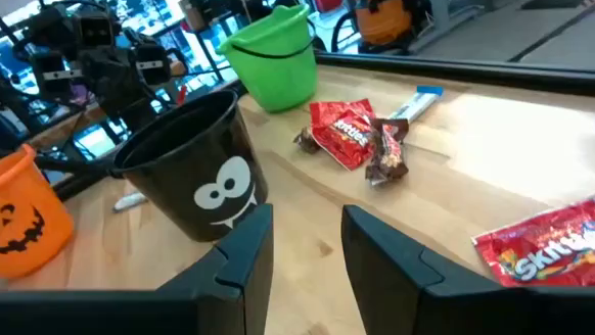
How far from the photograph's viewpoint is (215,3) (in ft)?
13.14

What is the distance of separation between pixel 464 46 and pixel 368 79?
2.59 meters

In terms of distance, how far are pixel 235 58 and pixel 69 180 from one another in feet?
1.54

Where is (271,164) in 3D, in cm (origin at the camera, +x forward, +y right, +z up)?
(41.1, -3.3, 0.3)

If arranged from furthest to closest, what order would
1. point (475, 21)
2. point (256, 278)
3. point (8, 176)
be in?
point (475, 21)
point (8, 176)
point (256, 278)

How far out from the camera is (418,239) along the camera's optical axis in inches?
9.78

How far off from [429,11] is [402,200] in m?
3.55

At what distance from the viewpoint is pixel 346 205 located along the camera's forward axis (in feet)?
0.36

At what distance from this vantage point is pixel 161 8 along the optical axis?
372.3 cm

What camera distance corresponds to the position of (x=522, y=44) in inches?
91.93

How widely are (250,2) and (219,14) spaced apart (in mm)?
480

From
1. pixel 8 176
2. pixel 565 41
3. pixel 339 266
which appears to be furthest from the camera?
pixel 565 41

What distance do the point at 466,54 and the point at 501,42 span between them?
241 millimetres

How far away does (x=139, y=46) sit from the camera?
1.671ft

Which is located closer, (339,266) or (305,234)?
(339,266)

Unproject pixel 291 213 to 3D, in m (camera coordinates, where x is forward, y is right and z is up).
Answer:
(0.320, -0.006, -0.045)

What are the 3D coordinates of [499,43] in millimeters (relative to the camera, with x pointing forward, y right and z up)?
(2491, 1489, 917)

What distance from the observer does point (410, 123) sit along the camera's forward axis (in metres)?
0.37

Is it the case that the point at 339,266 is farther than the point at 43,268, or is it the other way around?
the point at 43,268

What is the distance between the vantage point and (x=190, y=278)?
0.06 m

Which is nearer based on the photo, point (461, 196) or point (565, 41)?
point (461, 196)

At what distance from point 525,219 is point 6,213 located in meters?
0.57

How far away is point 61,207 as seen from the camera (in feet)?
1.64
